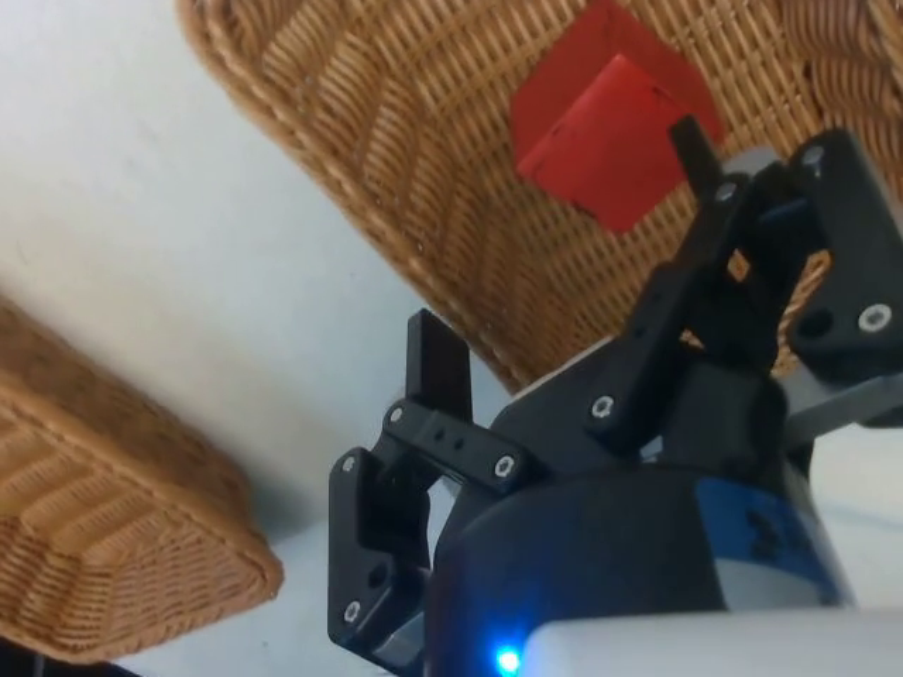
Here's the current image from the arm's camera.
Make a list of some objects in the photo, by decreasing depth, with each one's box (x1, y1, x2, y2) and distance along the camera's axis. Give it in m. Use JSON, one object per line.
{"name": "brown wicker basket", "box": [0, 302, 282, 663], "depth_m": 0.539}
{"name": "brown wicker basket", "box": [179, 0, 903, 388], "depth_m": 0.321}
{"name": "red cube", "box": [512, 0, 724, 233], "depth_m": 0.277}

